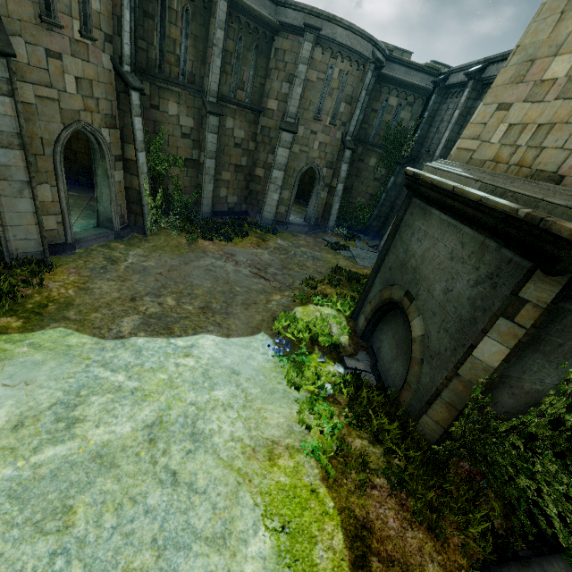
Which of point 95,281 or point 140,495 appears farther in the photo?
point 95,281

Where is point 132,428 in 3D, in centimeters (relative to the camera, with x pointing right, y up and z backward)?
(-261, -243, -487)

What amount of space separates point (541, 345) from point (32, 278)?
1159 centimetres

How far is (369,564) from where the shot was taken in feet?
13.4

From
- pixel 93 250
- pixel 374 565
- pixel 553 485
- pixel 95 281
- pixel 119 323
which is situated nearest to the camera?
pixel 374 565

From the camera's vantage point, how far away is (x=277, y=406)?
602 cm

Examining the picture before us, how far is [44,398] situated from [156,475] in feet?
8.56

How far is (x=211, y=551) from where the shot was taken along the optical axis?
3.78 metres

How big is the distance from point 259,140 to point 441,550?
17614 mm

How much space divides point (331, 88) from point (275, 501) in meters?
17.8

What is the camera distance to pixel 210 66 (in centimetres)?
1246

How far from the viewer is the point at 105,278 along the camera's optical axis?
8922mm

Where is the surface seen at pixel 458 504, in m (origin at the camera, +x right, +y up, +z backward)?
(2.88, -3.66, -4.79)

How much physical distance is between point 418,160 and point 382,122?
3344 millimetres

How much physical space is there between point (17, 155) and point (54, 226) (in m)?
2.36

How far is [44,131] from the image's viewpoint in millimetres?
8141

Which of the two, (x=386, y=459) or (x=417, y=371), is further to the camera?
(x=417, y=371)

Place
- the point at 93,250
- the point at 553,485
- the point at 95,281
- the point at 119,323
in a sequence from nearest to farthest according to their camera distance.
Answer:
the point at 553,485
the point at 119,323
the point at 95,281
the point at 93,250

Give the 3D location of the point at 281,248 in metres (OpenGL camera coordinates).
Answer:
(-0.25, 1.96, -14.74)

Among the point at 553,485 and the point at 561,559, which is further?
the point at 553,485

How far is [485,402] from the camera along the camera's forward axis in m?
5.17

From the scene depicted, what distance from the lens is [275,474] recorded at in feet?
15.8

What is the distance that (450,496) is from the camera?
15.9 feet
